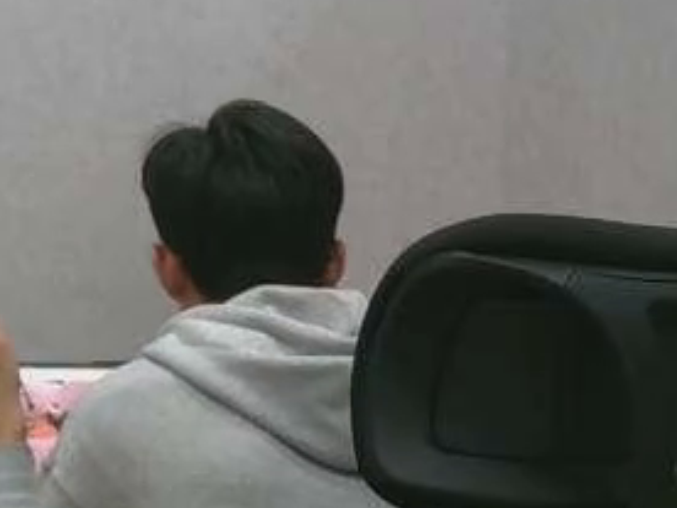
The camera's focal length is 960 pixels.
**Camera-to-pixel x=182, y=398 range? Answer in inches. Digits only.**
30.4

**How much distance separates the camera from pixel x=369, y=396? Answer in inches. Digits only.**
20.8

**Judging from the image, how far is pixel x=182, y=398 from pixel x=661, y=15? Answer in inches. Digits only.**
41.5

**Camera-to-pixel x=396, y=160 range? Answer in inches. Digits only.**
75.5

**Is pixel x=661, y=15 less than 100in out from the lens? Reply YES or NO.**
YES

**Tell me which of pixel x=388, y=50 and pixel x=479, y=484 sits nearer to the lens.**
pixel x=479, y=484

**What's the camera depth reading for pixel x=587, y=371? Answer in inches. Digits only.**
19.0

